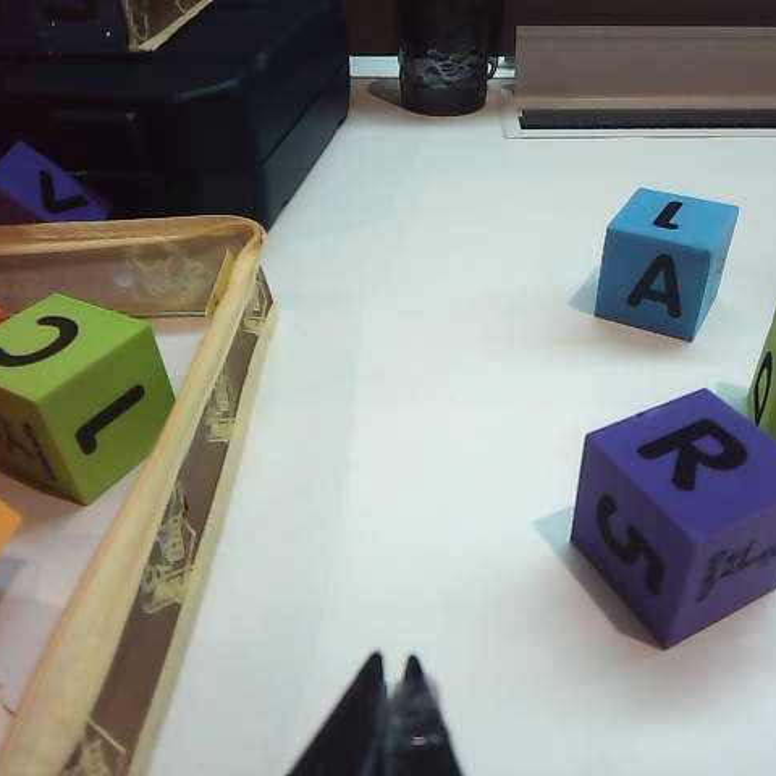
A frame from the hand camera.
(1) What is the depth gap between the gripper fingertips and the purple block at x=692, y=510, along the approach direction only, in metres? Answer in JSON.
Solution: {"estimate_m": 0.102}
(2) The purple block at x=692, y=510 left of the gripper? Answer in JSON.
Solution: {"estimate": false}
